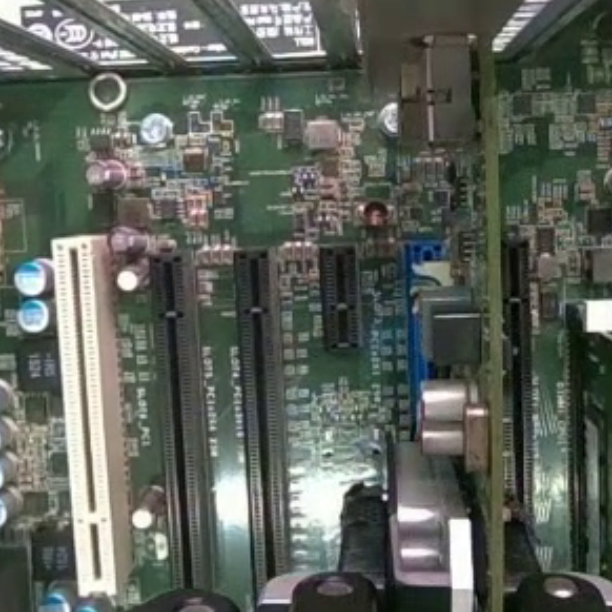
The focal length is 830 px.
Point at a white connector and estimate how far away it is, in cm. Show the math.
Location: (87, 320)
Edges: (80, 236), (106, 595)
Size in the image = sqrt((106 - 80)^2 + (595 - 236)^2) = 360 px
Real size ≈ 8.6 cm
Depth = focal length * real size / size in the image = 830 * 8.6 / 360 = 19.8 cm
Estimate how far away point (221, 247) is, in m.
0.203
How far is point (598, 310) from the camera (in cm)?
18.7
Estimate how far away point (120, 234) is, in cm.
19.2
